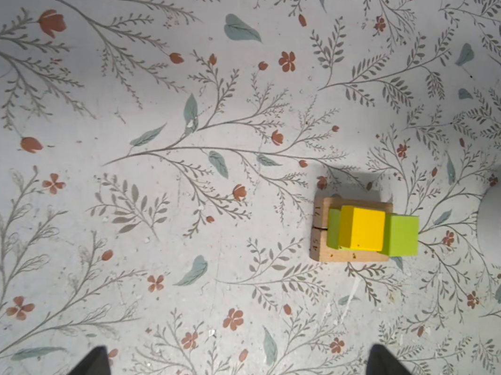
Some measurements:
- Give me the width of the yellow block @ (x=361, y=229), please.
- That'd be about 3.5 cm.
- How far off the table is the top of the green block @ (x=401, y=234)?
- Its top is 4.5 cm up.
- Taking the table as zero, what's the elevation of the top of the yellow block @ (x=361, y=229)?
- Its top is 4.5 cm up.
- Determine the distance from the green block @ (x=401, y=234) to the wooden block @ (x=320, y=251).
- ~6.4 cm
